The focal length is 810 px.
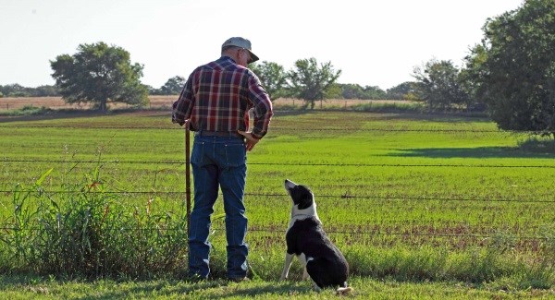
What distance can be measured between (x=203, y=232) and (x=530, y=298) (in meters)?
3.22

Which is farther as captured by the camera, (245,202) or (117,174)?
(117,174)

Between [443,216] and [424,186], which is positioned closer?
[443,216]

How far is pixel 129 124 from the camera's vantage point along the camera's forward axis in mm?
69812

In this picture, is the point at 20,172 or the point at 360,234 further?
the point at 20,172

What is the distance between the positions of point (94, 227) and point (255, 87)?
7.52 ft

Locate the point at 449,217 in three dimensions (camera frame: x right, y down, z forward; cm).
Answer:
(349, 137, 1652)

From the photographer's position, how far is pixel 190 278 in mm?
8234

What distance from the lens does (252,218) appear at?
15578 millimetres

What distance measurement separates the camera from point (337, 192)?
22078mm

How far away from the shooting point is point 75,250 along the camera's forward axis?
27.5ft

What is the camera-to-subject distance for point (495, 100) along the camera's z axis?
167 feet

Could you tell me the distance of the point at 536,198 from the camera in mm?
20438

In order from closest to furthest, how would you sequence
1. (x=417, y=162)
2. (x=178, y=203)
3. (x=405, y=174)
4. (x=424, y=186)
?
(x=178, y=203) → (x=424, y=186) → (x=405, y=174) → (x=417, y=162)

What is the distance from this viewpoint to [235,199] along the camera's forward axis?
811 cm

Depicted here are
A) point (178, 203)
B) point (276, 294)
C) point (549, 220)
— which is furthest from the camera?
point (549, 220)

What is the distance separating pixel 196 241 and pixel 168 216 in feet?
2.03

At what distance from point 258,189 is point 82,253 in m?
13.9

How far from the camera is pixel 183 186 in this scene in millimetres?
20875

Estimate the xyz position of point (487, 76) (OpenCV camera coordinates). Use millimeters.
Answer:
(13450, -4730, 51844)

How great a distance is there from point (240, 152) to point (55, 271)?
234cm

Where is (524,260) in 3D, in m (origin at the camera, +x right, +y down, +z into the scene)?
(2.65, 1.19, 8.69)

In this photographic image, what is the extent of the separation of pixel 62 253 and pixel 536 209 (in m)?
12.1
